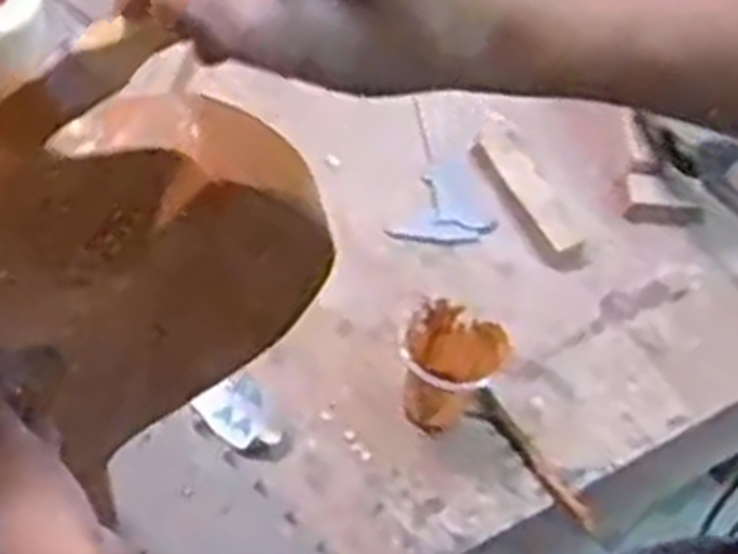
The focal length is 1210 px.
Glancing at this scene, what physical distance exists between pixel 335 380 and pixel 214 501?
0.425ft

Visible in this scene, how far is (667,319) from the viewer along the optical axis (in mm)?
937

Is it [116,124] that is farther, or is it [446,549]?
[446,549]

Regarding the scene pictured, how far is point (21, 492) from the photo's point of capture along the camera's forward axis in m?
0.489

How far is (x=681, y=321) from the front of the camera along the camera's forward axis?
937 millimetres

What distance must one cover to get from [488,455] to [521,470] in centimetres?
2.4

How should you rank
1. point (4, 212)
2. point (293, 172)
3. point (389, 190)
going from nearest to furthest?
1. point (4, 212)
2. point (293, 172)
3. point (389, 190)

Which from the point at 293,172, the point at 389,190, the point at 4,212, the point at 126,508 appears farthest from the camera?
the point at 389,190

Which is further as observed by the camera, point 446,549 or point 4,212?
point 446,549

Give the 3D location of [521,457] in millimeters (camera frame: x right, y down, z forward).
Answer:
(103, 124, 852)

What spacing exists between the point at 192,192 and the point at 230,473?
1.295 feet

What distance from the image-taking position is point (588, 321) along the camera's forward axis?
3.041 feet

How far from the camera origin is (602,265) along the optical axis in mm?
949

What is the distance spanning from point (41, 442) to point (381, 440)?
0.377 m

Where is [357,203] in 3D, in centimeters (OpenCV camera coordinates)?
(-0.9, -5.6, 93.8)

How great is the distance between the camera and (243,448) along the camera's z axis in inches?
32.60

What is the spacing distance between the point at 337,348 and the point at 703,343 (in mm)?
267

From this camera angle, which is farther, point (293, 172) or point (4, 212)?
point (293, 172)

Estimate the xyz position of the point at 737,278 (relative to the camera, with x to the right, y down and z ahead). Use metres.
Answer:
(0.269, 0.003, 0.954)

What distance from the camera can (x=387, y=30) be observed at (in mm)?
369

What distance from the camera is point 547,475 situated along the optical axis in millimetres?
852

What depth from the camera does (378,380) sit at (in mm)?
881
